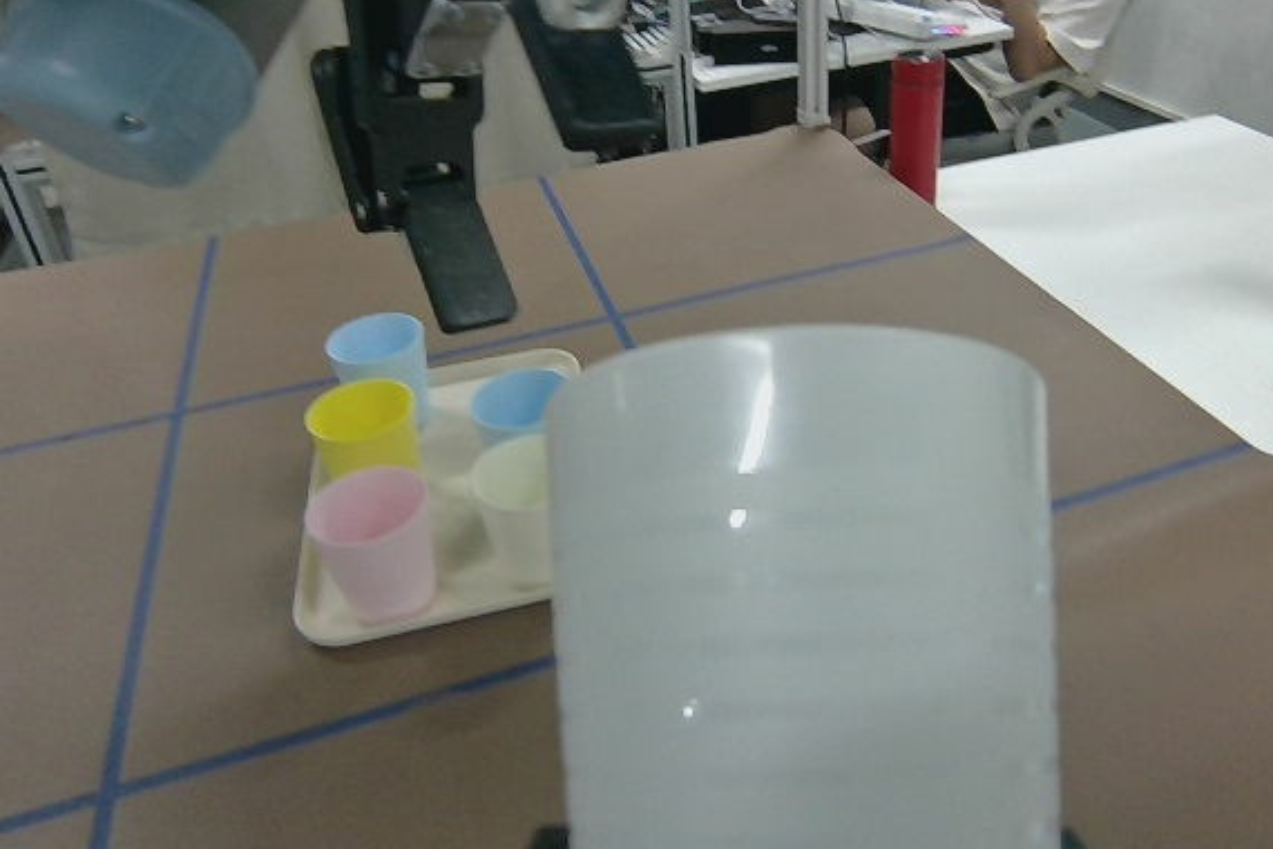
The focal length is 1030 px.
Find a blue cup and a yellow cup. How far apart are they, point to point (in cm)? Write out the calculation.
Blue cup: pixel (508, 403), depth ≈ 77.6 cm
Yellow cup: pixel (360, 423), depth ≈ 78.2 cm
Difference in the image plane ≈ 11.4 cm
Depth difference = 78.2 − 77.6 = 0.6 cm
Total distance = √(difference in the image plane² + depth difference²) = √(11.4² + 0.6²) = 11.4 cm
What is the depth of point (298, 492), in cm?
80.8
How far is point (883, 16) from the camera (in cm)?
221.2
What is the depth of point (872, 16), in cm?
222.5
